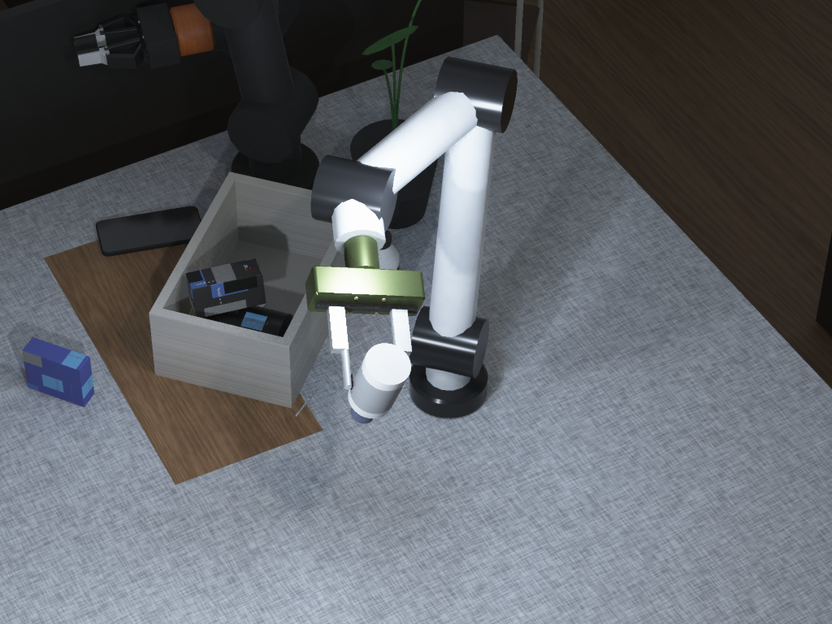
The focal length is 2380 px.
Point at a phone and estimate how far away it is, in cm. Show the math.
Pixel: (147, 231)
Endpoints: (98, 239), (200, 222)
Size in pixels = √((200 − 98)² + (239 − 222)²) = 103 px
Actual size ≈ 15.0 cm
Depth = focal length × actual size / size in pixels = 2380 × 15.0 / 103 = 346.6 cm
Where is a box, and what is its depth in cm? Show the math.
Pixel: (58, 371)
Endpoints: (24, 360), (93, 384)
Size in pixels = √((93 − 24)² + (384 − 360)²) = 73 px
Actual size ≈ 9.9 cm
Depth = focal length × actual size / size in pixels = 2380 × 9.9 / 73 = 322.8 cm
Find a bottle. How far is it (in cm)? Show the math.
Pixel: (379, 382)
Endpoints: (356, 373), (398, 394)
Size in pixels = √((398 − 356)² + (394 − 373)²) = 47 px
Actual size ≈ 5.4 cm
Depth = focal length × actual size / size in pixels = 2380 × 5.4 / 47 = 273.4 cm
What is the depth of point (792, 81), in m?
5.025
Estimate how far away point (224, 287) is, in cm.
321.4
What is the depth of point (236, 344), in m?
3.184
